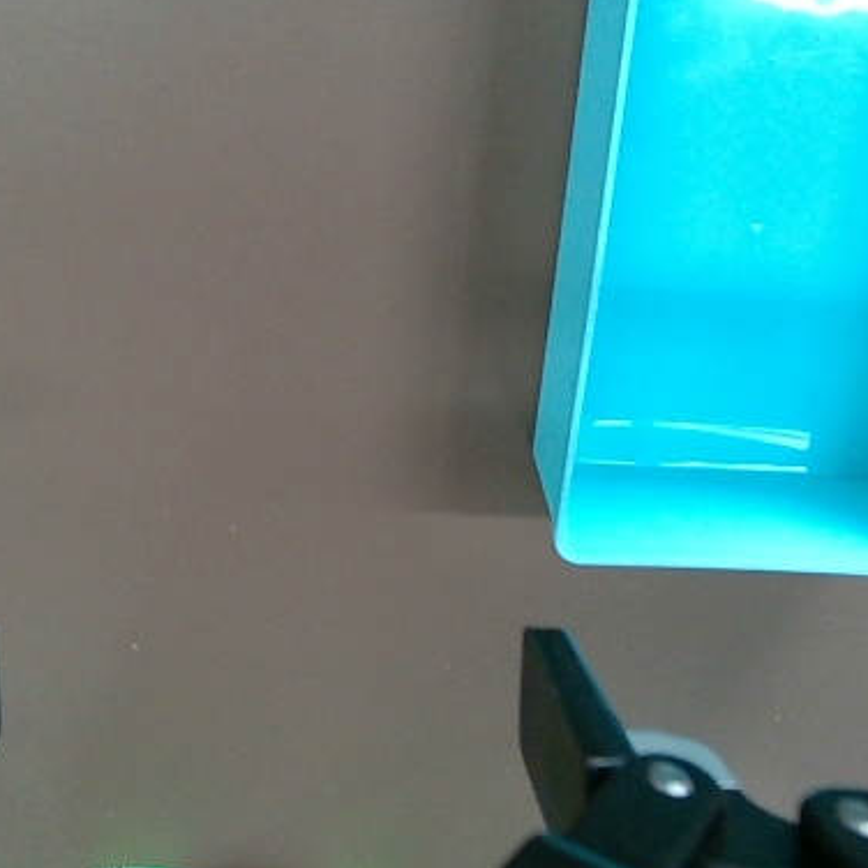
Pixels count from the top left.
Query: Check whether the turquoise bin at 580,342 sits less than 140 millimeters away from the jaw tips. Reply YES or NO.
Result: NO
